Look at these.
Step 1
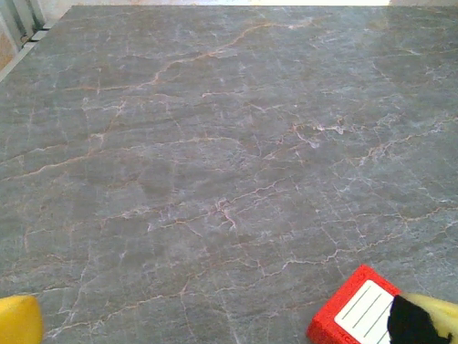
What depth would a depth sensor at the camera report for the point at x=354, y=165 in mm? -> 237
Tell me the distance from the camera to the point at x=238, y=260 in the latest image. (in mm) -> 190
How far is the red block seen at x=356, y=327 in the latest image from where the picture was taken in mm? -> 146
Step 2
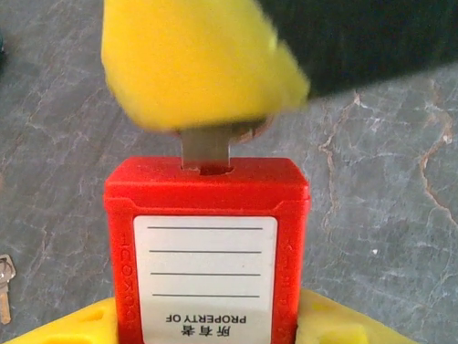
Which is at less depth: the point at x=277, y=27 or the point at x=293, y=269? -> point at x=277, y=27
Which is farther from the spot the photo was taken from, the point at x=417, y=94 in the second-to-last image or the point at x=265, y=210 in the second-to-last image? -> point at x=417, y=94 in the second-to-last image
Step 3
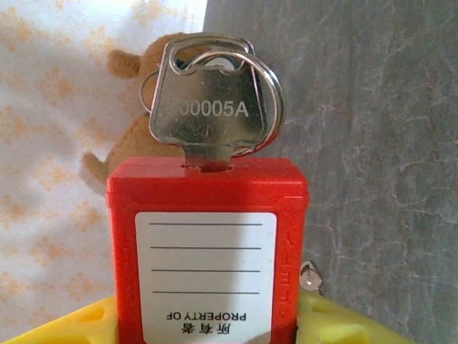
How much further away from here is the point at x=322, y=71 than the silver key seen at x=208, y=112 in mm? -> 202
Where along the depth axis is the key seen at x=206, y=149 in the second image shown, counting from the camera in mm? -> 73
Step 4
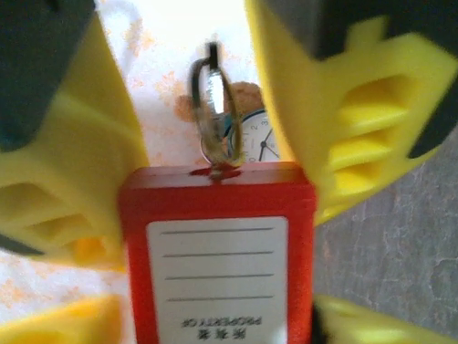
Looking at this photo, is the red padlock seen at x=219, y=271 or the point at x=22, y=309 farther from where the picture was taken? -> point at x=22, y=309
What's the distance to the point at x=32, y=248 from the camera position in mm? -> 65
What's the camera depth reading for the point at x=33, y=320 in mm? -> 73
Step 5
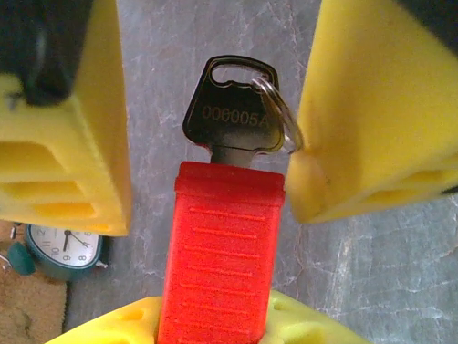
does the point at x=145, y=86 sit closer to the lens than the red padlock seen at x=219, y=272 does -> no
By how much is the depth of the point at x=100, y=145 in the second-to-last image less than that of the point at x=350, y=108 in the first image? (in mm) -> 215
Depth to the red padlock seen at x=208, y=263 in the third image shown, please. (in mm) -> 70
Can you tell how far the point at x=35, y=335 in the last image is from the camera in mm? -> 401
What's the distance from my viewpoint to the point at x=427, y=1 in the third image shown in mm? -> 199
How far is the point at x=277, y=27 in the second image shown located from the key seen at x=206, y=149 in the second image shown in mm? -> 36
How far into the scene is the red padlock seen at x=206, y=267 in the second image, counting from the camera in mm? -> 71
